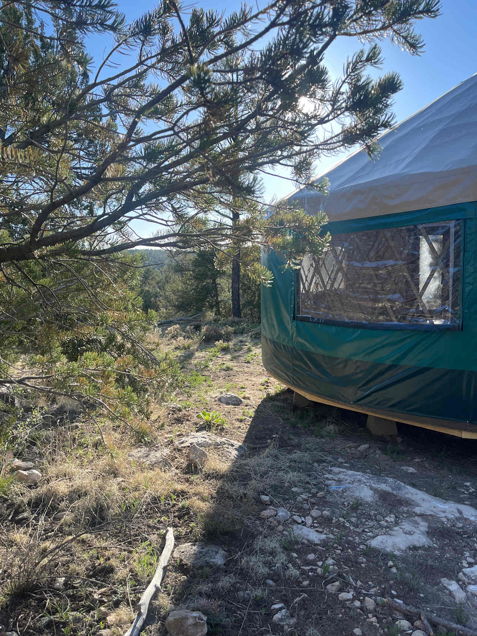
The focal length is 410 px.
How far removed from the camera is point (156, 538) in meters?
2.29

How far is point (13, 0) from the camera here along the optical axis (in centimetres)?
117

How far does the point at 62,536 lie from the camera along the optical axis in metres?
2.29

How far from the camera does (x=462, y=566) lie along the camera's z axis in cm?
206

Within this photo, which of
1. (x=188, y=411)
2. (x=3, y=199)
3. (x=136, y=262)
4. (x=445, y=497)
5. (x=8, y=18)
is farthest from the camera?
(x=188, y=411)

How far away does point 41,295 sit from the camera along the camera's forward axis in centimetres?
176

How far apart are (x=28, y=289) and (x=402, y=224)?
278 centimetres

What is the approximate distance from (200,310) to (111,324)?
588 inches

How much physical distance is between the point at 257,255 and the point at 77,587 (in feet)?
6.00

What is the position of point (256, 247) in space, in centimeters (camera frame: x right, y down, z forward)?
(9, -36, 211)

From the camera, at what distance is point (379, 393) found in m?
3.55

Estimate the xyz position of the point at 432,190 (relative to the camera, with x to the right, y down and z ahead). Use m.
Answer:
(1.47, -0.97, 3.12)

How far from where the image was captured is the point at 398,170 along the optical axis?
11.3 ft

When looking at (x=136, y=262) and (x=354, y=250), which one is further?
(x=354, y=250)

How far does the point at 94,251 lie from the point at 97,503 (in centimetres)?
161

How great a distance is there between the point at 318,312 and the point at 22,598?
126 inches

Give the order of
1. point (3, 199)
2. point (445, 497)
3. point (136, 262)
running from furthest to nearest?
point (445, 497), point (136, 262), point (3, 199)

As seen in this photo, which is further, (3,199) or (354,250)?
(354,250)

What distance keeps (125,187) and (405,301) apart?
8.47 feet

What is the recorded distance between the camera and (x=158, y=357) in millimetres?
2545

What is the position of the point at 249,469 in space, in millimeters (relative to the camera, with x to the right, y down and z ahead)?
(85, 1130, 3076)

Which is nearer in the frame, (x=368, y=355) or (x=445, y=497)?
(x=445, y=497)

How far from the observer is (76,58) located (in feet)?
5.74
